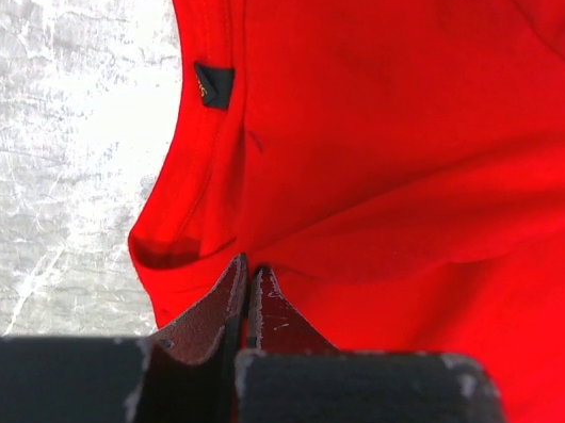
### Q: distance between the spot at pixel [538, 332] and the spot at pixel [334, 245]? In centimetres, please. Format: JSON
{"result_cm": 14.7}

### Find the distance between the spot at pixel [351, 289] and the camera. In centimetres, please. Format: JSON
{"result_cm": 21.9}

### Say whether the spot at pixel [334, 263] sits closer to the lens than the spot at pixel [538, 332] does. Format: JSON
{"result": true}

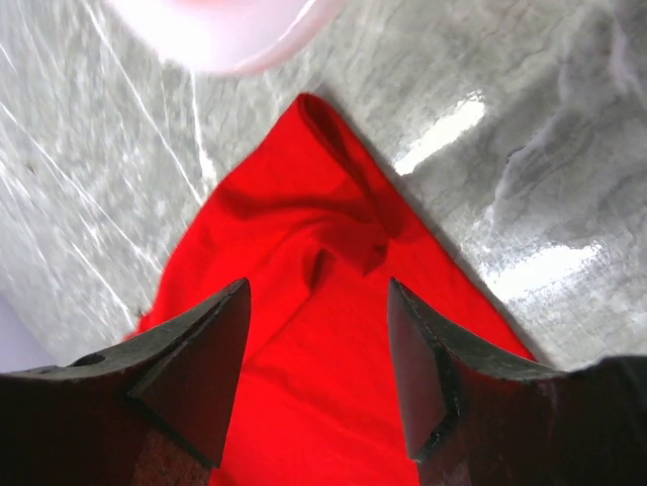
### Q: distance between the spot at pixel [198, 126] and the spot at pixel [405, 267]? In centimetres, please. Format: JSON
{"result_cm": 15.3}

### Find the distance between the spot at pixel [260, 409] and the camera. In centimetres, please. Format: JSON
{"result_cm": 34.5}

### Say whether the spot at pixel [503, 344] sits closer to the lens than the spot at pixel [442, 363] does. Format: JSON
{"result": false}

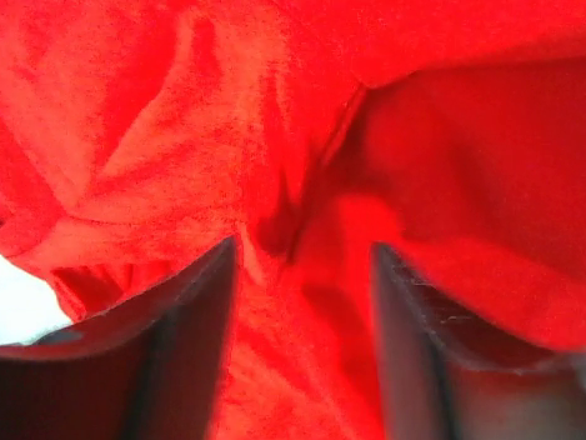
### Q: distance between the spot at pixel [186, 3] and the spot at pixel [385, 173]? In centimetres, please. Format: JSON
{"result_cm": 8.2}

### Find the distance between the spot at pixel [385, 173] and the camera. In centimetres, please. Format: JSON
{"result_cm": 15.3}

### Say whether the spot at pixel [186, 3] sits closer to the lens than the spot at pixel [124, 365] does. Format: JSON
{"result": false}

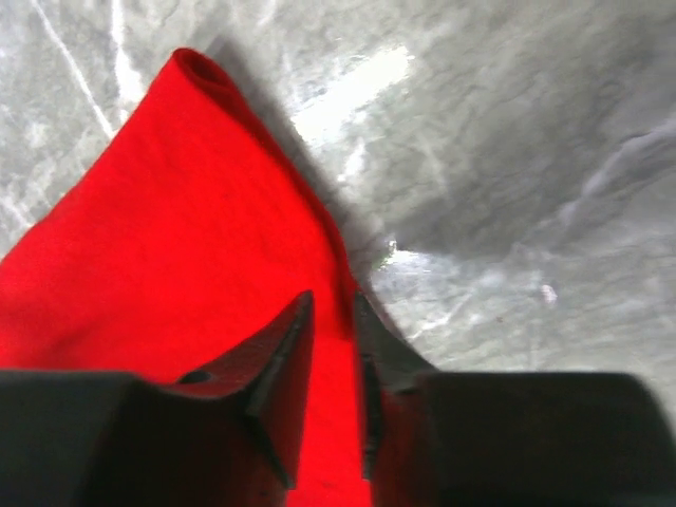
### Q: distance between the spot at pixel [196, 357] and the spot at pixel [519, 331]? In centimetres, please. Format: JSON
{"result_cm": 17.8}

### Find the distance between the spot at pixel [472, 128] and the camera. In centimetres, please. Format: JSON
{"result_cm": 13.0}

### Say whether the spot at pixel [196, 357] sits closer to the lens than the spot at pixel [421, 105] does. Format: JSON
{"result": false}

